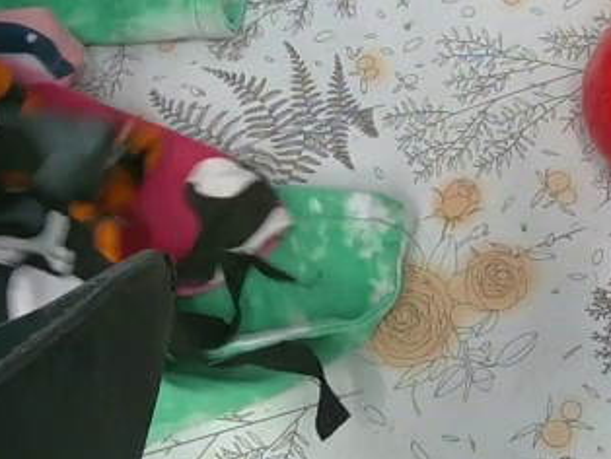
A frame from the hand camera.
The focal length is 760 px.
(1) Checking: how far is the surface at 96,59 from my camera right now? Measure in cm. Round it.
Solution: 40 centimeters from the camera.
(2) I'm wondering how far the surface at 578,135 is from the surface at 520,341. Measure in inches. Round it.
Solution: The distance is about 4 inches.
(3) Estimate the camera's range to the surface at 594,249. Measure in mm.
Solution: Roughly 314 millimeters from the viewpoint.
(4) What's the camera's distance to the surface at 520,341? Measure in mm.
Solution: Roughly 313 millimeters from the viewpoint.
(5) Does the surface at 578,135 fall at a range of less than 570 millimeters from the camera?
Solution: yes
